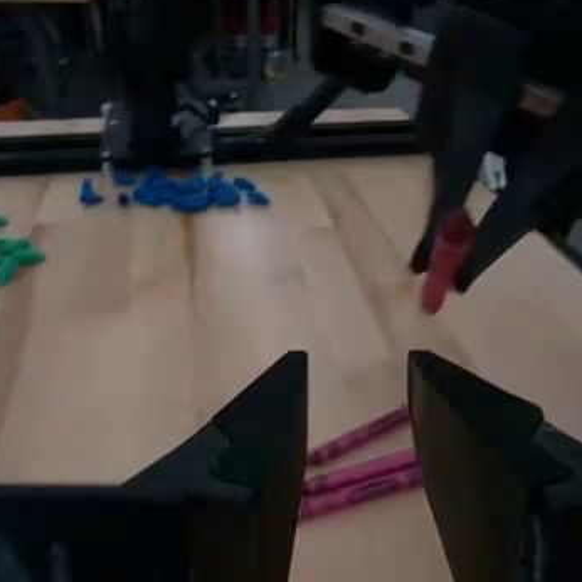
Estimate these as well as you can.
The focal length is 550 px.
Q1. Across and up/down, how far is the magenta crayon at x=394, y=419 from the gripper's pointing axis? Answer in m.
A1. To line the gripper up with the magenta crayon at x=394, y=419 in its own frame, it should move 0.035 metres right and 0.132 metres down.

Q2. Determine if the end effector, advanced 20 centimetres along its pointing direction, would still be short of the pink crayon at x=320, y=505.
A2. No

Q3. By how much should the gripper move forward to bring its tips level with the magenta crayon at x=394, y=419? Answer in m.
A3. The axial distance from the jaws to the magenta crayon at x=394, y=419 is 0.182 metres.

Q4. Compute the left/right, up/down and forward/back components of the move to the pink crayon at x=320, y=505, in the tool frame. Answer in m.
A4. Using the gripper's own axes, the move from the fingertips to the pink crayon at x=320, y=505 is 0.009 metres left, 0.147 metres down and 0.127 metres forward.

